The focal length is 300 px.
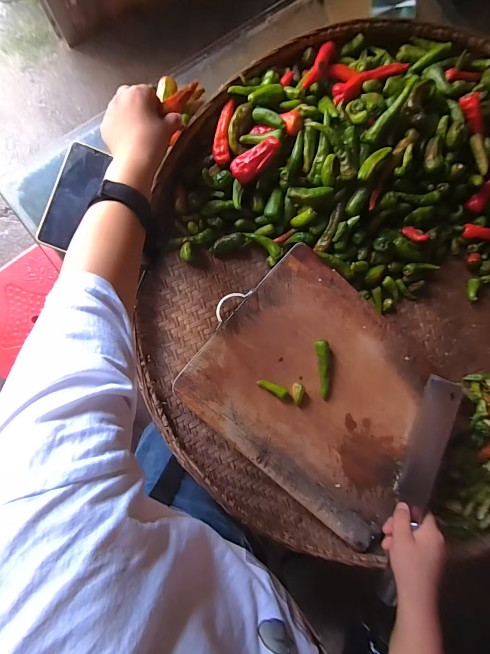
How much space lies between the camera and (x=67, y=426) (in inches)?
6.78

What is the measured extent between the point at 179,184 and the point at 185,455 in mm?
384

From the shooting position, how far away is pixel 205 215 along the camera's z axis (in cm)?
45.1

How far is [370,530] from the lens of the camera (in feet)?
1.50

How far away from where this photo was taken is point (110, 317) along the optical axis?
0.773ft

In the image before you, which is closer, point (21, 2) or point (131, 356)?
point (131, 356)

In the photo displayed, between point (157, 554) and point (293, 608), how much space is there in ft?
0.57

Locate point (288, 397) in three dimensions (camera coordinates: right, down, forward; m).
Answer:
(0.064, 0.106, 0.453)

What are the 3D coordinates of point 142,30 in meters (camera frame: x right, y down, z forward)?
(-0.400, -1.157, 1.186)

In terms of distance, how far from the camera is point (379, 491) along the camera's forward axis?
1.512 feet

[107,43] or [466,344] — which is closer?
[466,344]

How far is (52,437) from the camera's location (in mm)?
163

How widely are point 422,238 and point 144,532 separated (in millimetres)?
493

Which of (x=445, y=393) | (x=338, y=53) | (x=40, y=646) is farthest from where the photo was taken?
(x=338, y=53)

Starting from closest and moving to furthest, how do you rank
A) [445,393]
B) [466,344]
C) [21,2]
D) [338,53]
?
[445,393]
[338,53]
[466,344]
[21,2]

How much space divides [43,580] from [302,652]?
0.22 m

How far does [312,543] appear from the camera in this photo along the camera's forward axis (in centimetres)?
45.7

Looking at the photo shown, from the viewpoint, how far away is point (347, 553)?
0.46 meters

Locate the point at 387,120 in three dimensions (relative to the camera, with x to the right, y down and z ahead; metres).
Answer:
(0.188, -0.272, 0.400)

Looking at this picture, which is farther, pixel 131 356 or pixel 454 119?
pixel 454 119

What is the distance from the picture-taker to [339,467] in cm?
45.9

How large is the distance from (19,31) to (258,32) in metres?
1.12

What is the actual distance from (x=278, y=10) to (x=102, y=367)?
62.1cm
